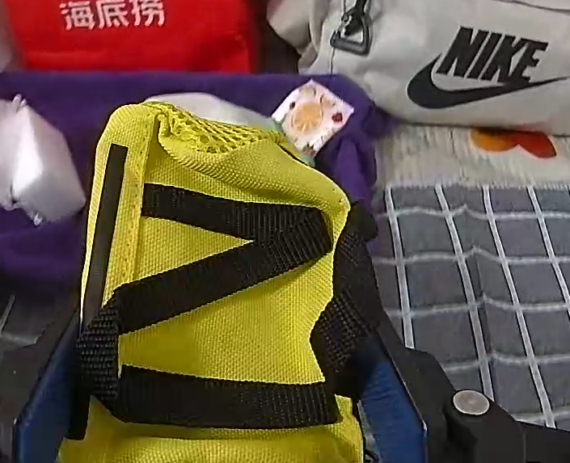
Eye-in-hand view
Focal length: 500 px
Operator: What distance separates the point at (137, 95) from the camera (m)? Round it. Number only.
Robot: 0.41
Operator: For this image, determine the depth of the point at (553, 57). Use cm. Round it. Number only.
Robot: 35
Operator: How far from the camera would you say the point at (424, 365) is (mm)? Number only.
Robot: 90
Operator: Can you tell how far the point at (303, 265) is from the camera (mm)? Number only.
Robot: 118
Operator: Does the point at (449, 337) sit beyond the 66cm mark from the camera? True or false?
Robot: False.
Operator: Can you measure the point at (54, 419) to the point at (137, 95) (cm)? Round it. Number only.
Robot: 37
